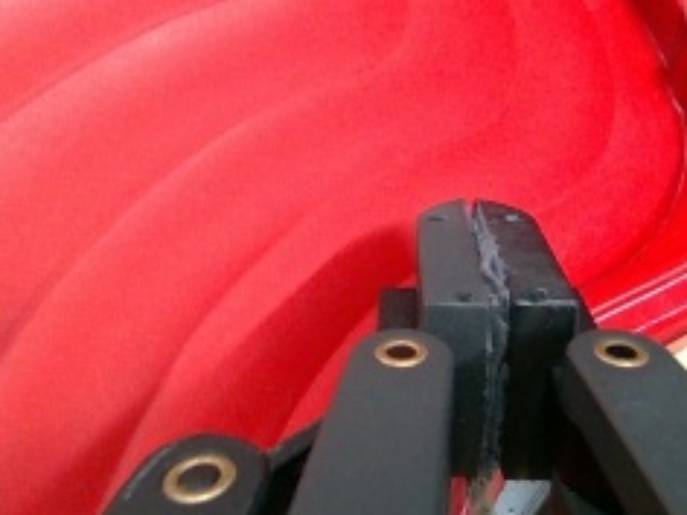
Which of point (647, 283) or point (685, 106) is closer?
point (647, 283)

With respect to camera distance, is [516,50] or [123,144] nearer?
[123,144]

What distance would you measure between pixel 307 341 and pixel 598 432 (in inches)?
2.66

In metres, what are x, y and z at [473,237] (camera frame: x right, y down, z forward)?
(0.021, -0.003, 0.100)

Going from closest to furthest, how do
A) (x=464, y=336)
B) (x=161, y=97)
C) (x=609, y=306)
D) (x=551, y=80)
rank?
1. (x=464, y=336)
2. (x=609, y=306)
3. (x=161, y=97)
4. (x=551, y=80)

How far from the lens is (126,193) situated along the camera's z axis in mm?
127

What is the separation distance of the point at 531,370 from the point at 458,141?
0.082m

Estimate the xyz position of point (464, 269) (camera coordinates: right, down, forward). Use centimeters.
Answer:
(1.7, 0.2, 8.9)

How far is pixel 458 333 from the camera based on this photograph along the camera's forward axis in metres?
0.080

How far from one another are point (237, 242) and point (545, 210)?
7.3cm

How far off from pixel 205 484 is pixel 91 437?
5.8 cm

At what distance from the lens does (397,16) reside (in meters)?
0.160

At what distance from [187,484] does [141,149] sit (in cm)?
8.4

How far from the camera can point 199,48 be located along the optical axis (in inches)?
5.55

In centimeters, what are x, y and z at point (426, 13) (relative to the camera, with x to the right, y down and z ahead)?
(2.2, -6.4, 16.2)

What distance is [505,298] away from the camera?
83 mm

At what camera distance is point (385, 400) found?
6.6 cm

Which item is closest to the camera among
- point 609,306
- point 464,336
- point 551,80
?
point 464,336

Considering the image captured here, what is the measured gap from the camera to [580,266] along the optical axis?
143 mm

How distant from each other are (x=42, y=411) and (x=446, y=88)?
111mm

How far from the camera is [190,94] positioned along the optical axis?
13.7 cm

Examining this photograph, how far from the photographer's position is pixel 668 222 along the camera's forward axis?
15.3cm
